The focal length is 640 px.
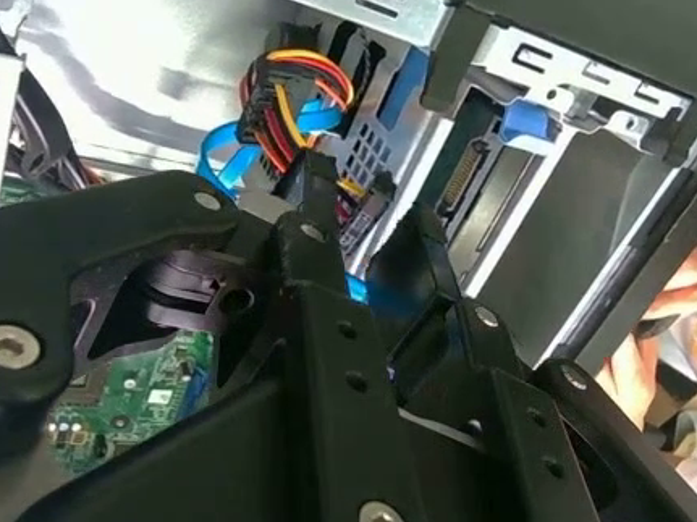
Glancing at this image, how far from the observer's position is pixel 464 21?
0.496ft

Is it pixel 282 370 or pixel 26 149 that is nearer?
pixel 282 370

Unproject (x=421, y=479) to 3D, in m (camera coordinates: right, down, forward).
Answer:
(0.009, 0.028, 0.082)

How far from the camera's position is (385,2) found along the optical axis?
0.140 m

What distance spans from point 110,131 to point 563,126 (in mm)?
211

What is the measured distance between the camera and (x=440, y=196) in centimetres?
20.7

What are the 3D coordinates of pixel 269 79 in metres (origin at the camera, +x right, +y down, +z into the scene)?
(-0.025, -0.058, 0.204)

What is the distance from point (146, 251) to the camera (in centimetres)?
9.6

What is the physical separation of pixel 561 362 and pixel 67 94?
25.4 cm

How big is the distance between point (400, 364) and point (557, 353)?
0.442ft

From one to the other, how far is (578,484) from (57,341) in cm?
6.7

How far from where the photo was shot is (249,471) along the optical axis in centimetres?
7.1

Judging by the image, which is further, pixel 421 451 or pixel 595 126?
pixel 595 126

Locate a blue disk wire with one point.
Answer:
(358, 288)

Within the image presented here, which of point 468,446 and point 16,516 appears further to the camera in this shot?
point 468,446

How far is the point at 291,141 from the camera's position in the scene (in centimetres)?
20.4

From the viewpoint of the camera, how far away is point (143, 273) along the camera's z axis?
0.335 feet

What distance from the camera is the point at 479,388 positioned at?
0.103 metres
